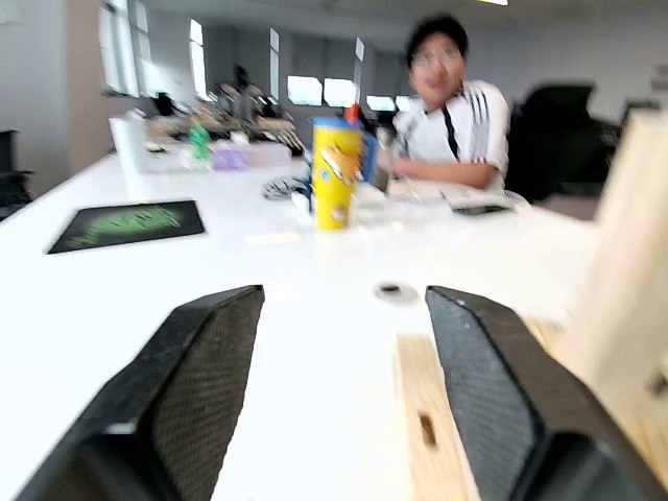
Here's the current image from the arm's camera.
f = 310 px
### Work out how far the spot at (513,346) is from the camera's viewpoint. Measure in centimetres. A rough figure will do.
6 cm.

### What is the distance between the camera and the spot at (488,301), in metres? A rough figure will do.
0.08 m.

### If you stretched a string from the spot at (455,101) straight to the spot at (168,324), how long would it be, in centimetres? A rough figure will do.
125 cm.

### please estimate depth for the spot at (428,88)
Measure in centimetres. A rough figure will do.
107 cm.

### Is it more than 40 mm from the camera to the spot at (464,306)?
Yes.

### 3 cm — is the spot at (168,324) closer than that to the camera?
No.

